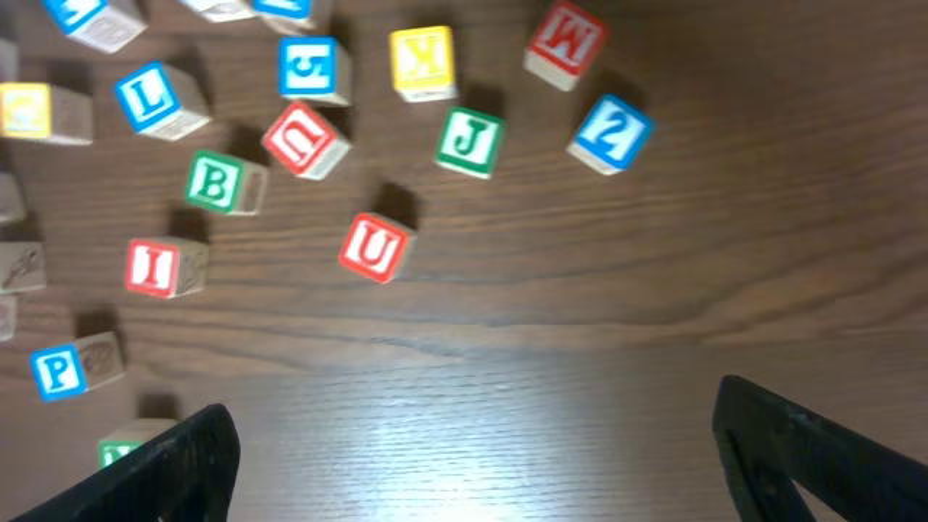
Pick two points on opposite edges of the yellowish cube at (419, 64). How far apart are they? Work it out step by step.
Real size: about 3.2 cm
Endpoints: (392, 68), (452, 61)
Size in the image = sqrt((452 - 392)^2 + (68 - 61)^2) = 60 px
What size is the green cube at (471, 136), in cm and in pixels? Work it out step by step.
Real size: about 3.1 cm
Endpoints: (462, 171), (478, 112)
Size in the image = sqrt((478 - 462)^2 + (171 - 112)^2) = 61 px
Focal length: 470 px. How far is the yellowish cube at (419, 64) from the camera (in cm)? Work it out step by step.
Distance = focal length * real size / size in the image = 470 * 3.2 / 60 = 25.1 cm
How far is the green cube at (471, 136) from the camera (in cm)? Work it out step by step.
Distance = focal length * real size / size in the image = 470 * 3.1 / 61 = 23.9 cm
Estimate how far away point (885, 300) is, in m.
0.26
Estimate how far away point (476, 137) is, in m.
0.24
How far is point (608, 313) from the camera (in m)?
0.28
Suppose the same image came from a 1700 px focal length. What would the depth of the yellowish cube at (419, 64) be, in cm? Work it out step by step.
Distance = focal length * real size / size in the image = 1700 * 3.2 / 60 = 90.7 cm
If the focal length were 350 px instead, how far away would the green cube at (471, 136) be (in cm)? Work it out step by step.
Distance = focal length * real size / size in the image = 350 * 3.1 / 61 = 17.8 cm
